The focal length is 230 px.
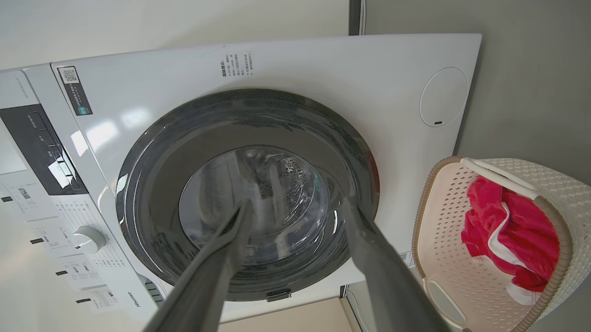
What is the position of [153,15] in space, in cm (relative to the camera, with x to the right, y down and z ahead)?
(-47.3, -55.9, 73.6)

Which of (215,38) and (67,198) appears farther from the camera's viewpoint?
(215,38)

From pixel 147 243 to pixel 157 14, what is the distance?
771mm

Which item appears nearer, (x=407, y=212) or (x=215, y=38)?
(x=407, y=212)

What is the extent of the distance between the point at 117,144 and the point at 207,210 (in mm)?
191

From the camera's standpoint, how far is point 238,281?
548mm

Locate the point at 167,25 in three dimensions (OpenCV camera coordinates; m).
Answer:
(-0.436, -0.538, 0.755)

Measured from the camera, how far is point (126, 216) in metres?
0.388

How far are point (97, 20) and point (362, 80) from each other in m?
0.903

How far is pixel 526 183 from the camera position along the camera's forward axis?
11.05 inches

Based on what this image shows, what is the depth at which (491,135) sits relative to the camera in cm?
43.3

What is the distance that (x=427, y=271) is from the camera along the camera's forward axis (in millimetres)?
490

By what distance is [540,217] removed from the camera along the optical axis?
30.7 centimetres

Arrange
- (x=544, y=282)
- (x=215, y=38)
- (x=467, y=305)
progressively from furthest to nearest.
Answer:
(x=215, y=38)
(x=467, y=305)
(x=544, y=282)

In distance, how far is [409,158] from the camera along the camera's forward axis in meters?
0.489

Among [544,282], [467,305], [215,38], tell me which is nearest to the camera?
[544,282]

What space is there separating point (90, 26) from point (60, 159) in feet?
2.145

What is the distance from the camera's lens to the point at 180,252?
46.2cm

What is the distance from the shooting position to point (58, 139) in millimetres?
350

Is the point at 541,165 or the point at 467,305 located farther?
the point at 467,305

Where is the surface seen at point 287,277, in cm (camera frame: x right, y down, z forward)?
(-1.8, 24.5, 57.5)

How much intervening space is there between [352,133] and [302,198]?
0.185 meters

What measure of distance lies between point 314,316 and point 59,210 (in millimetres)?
1497
